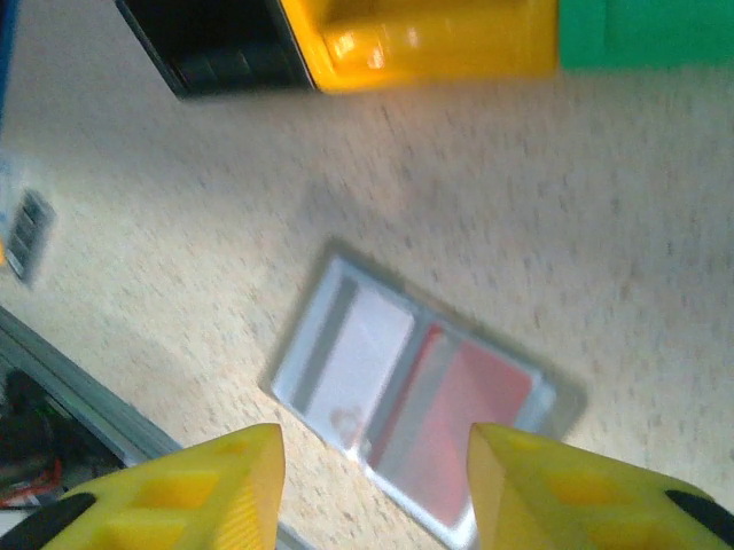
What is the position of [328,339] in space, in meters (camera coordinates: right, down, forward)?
(-0.022, 0.034, 0.252)

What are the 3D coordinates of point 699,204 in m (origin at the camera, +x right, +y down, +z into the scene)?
(0.129, -0.029, 0.173)

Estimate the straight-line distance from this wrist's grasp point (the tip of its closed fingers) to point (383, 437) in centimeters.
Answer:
14.5

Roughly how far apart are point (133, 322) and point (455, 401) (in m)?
0.283

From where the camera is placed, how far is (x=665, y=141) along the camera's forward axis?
0.589ft

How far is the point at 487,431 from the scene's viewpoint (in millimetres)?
84

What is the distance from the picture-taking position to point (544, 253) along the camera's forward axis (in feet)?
0.664

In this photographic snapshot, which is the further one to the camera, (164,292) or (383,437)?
(164,292)

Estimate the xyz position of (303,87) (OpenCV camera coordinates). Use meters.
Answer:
(-0.035, -0.102, 0.237)

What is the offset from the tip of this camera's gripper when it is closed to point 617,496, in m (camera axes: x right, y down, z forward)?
(0.034, -0.004, -0.029)

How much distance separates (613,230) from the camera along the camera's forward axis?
0.188 meters

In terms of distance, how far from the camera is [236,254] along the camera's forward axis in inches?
12.07

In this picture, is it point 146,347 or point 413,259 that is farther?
point 146,347

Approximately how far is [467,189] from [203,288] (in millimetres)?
202

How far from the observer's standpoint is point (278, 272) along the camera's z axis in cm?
28.6

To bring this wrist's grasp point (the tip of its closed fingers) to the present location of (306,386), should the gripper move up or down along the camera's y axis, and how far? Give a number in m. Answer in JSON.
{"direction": "down", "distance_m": 0.027}

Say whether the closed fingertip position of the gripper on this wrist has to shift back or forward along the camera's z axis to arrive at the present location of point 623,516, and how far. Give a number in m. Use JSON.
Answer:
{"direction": "back", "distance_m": 0.036}

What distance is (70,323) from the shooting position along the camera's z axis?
423mm

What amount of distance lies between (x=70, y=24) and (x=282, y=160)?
13.32 inches

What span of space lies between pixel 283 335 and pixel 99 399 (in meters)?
0.229

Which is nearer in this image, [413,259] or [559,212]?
[559,212]

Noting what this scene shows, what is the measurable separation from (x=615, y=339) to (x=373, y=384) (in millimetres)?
116

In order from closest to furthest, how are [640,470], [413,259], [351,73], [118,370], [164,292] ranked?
[640,470] < [351,73] < [413,259] < [164,292] < [118,370]

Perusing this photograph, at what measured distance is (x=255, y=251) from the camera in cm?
29.7

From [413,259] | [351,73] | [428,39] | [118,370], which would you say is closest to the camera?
[428,39]

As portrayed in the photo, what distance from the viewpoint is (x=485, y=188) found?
8.56 inches
